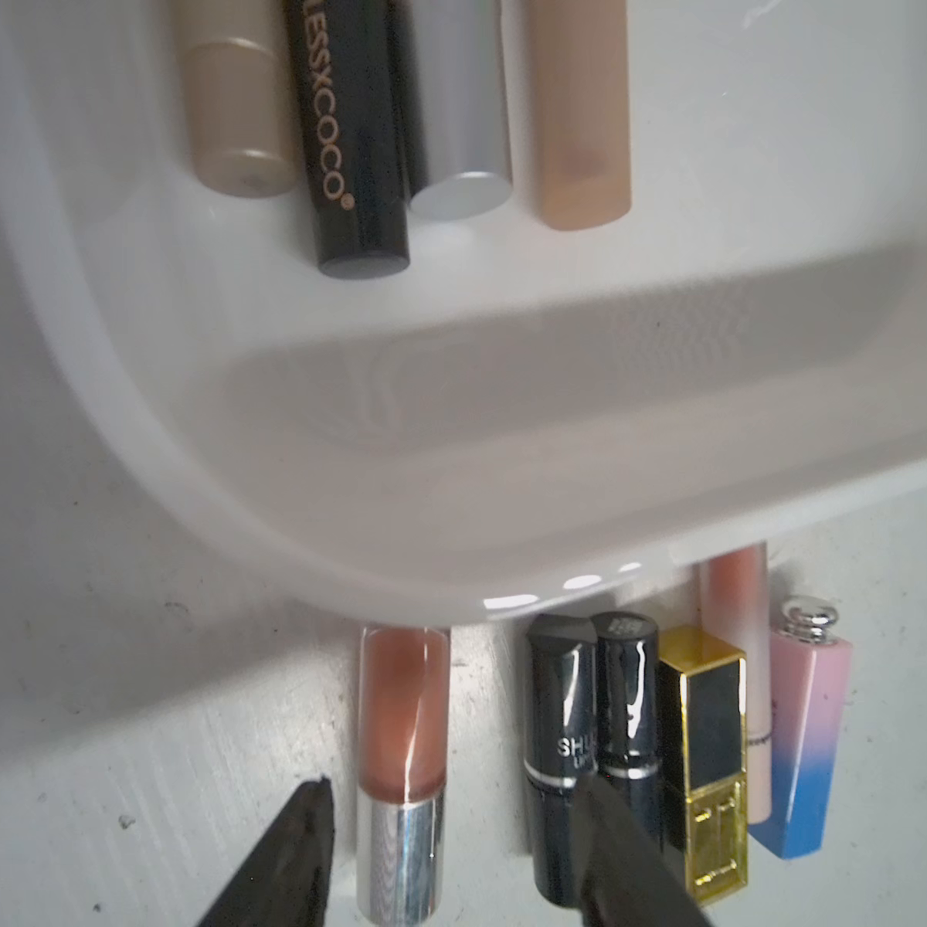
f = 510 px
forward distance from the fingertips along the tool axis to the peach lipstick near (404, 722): 28 mm.
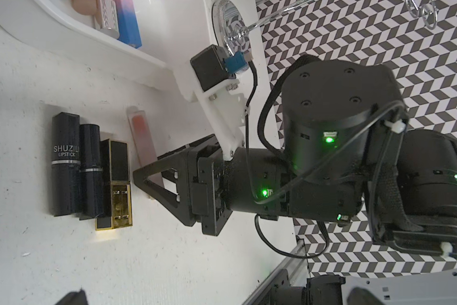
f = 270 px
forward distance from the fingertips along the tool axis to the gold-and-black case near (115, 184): 146 mm.
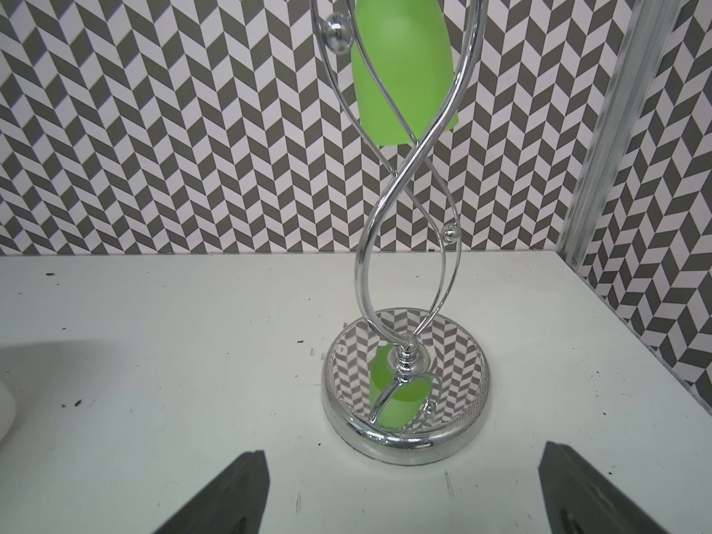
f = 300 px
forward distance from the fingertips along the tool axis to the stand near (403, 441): 77 mm.
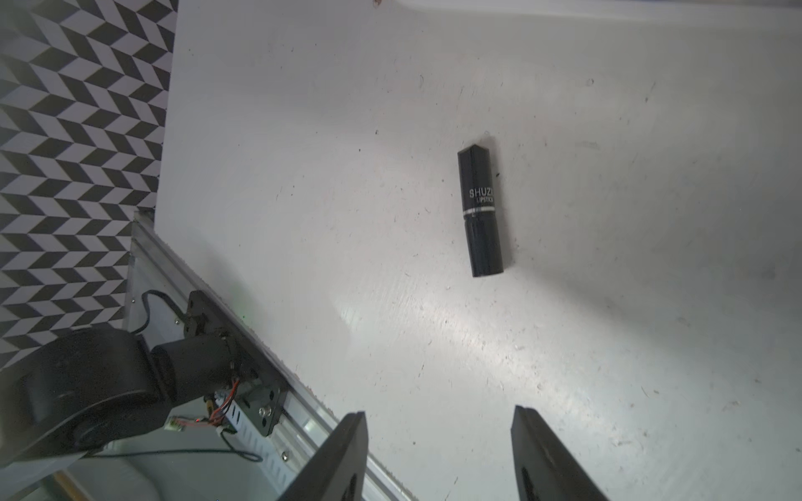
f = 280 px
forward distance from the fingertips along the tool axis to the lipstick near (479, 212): 101 mm.
